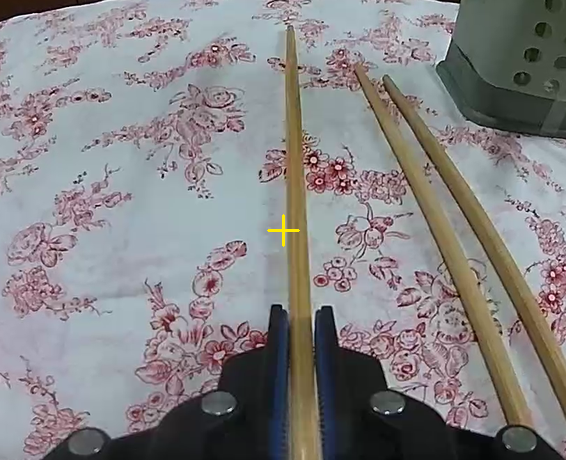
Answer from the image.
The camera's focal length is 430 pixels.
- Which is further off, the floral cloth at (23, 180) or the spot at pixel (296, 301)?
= floral cloth at (23, 180)
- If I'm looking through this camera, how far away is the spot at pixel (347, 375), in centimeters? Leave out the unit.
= 8.9
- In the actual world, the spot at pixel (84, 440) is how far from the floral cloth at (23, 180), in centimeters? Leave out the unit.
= 14.5
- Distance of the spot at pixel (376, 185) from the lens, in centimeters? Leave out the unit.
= 17.3
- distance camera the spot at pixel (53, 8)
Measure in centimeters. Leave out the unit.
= 115.9
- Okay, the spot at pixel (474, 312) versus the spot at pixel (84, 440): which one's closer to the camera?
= spot at pixel (84, 440)
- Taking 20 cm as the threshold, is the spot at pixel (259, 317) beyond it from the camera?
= No.
